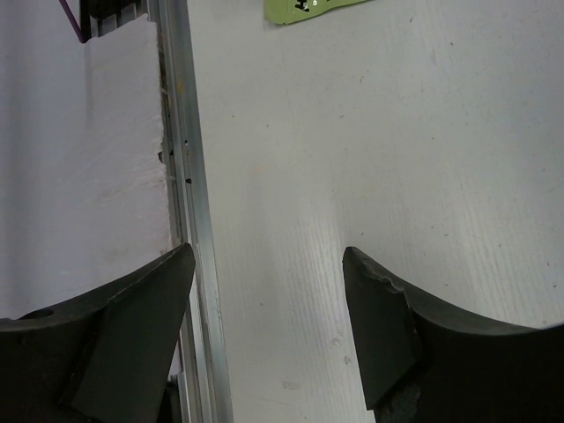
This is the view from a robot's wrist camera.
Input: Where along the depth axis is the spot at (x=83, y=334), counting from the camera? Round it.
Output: The estimated depth of the spot at (x=83, y=334) from the camera is 7 centimeters.
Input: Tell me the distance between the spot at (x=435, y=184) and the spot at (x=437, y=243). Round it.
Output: The direct distance between the spot at (x=435, y=184) and the spot at (x=437, y=243) works out to 4 centimeters.
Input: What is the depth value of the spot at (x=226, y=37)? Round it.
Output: The spot at (x=226, y=37) has a depth from the camera of 33 centimeters.
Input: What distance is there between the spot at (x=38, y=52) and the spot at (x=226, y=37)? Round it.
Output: The distance of the spot at (x=38, y=52) from the spot at (x=226, y=37) is about 30 centimeters.
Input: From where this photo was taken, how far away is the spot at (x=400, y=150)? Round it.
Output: The camera sees the spot at (x=400, y=150) at a depth of 26 centimeters.
